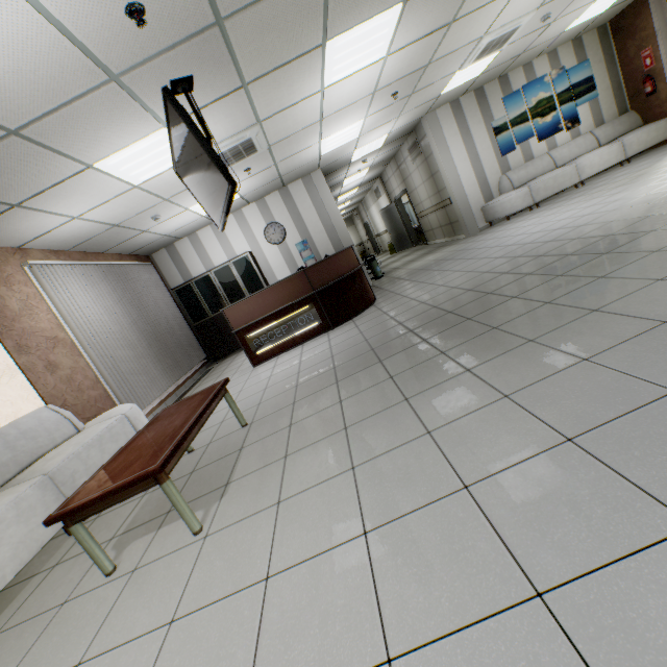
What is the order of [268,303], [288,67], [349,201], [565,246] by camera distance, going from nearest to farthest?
[288,67], [565,246], [268,303], [349,201]

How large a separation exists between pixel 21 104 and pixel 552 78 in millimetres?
10951

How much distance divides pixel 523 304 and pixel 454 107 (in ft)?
25.6

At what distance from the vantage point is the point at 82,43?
241cm

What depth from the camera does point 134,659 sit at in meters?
1.46

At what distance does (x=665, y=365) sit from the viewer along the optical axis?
162 centimetres

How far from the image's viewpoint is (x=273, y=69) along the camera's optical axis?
3754 mm

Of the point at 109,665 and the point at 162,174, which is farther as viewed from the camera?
the point at 162,174

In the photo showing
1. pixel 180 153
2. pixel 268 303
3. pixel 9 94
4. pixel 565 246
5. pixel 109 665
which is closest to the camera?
pixel 109 665

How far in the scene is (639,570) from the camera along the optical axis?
953 millimetres

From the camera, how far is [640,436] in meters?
1.34

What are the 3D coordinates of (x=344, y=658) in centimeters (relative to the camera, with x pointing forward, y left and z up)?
(109, -4, -106)

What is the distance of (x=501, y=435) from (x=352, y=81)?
5334 mm

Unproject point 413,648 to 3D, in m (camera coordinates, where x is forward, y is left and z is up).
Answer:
(1.03, -0.25, -0.97)

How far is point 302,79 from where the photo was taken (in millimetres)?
4215

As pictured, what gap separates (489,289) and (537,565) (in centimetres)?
343

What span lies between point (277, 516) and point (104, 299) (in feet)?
19.4

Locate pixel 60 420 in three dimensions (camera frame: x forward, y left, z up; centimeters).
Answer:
(400, 327, -104)

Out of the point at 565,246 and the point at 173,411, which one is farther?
the point at 565,246

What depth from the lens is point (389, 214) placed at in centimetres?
1455

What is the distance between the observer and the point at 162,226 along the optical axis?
705cm

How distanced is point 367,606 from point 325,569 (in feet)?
0.90

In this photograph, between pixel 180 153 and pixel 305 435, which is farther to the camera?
pixel 180 153
